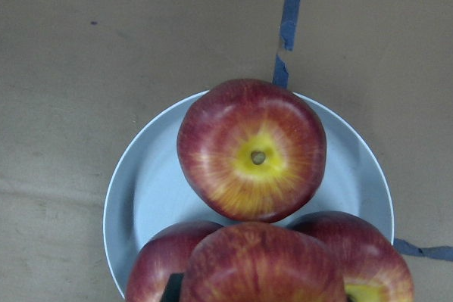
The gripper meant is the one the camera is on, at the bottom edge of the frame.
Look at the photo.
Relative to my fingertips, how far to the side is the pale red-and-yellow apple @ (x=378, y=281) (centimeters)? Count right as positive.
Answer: 6.3
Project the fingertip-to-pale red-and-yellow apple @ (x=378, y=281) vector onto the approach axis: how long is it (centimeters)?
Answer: 0.9
